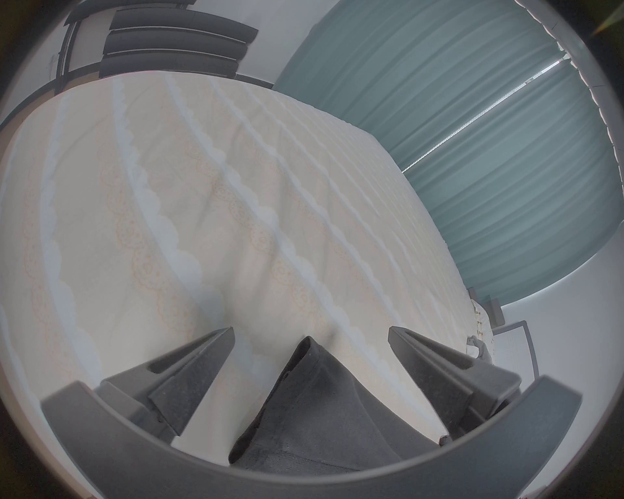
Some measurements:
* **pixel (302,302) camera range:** 13.0 cm.
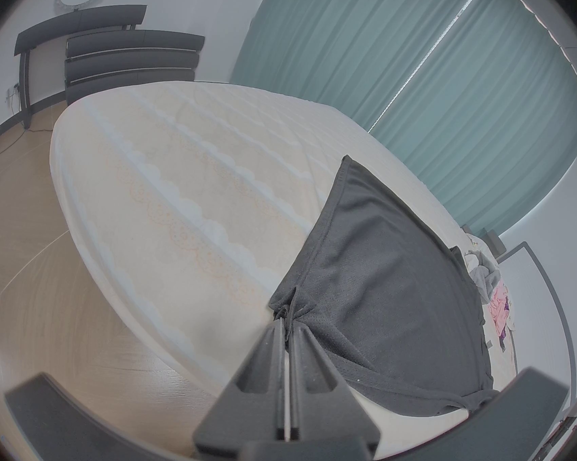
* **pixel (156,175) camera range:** 13.3 cm.
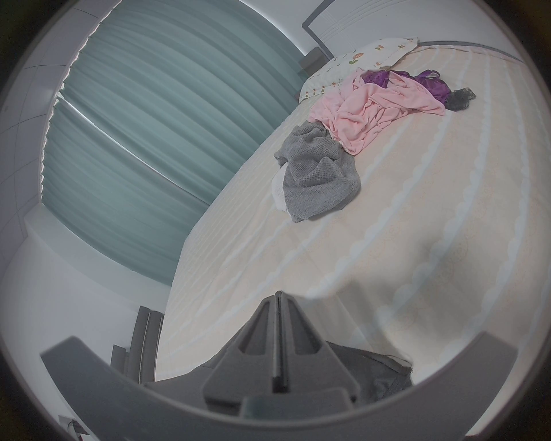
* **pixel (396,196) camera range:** 16.4 cm.
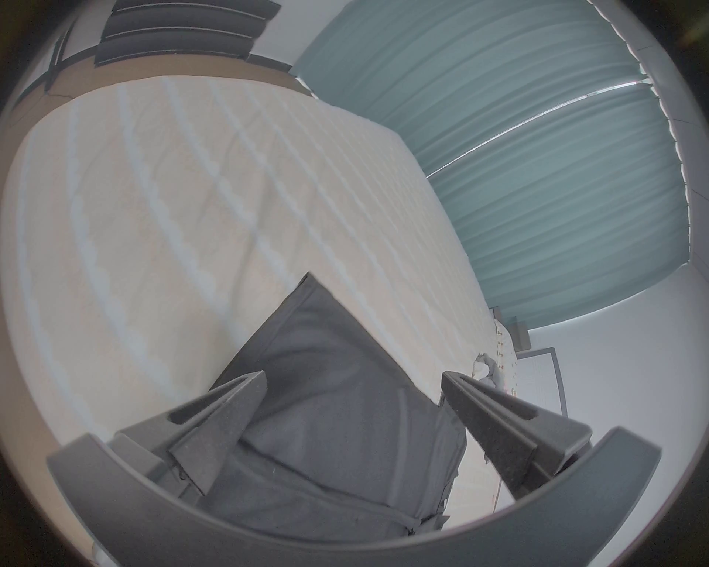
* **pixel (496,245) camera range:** 128.1 cm.
